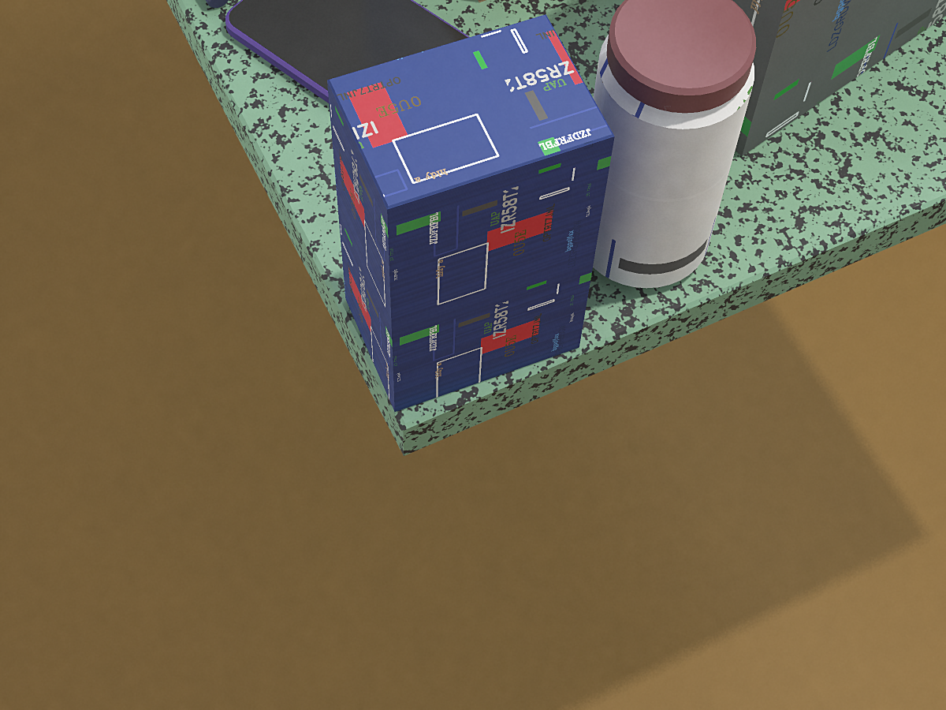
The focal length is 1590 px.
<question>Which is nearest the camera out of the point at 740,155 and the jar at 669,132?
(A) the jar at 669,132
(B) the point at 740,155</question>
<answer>(A)</answer>
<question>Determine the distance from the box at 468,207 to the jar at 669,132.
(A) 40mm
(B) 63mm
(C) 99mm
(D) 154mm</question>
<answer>(C)</answer>
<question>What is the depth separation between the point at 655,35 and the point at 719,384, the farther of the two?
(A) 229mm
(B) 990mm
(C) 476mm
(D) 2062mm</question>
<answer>(B)</answer>
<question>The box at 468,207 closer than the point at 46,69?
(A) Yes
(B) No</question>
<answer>(A)</answer>
